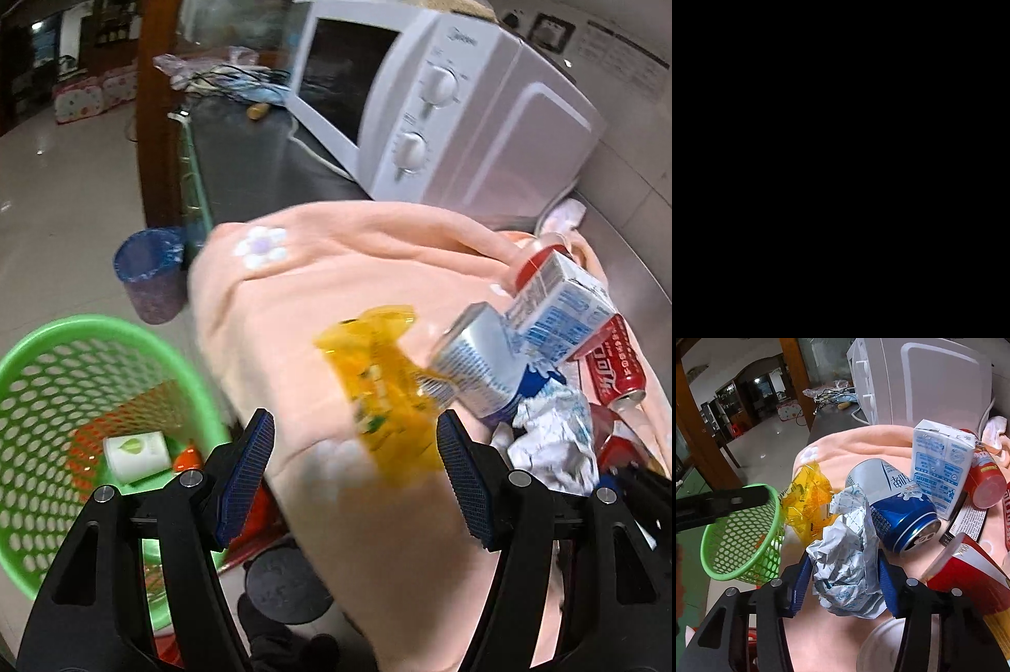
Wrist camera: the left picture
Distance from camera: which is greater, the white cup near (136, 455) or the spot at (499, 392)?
I think the white cup near (136, 455).

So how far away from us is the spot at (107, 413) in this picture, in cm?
31.9 cm.

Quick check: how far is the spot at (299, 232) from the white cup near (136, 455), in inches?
Somewhere around 13.1 in.

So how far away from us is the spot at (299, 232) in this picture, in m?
0.260 m, roughly.

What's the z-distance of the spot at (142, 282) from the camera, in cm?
The depth is 85.2 cm.

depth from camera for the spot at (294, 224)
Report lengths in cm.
25.8 cm from the camera.

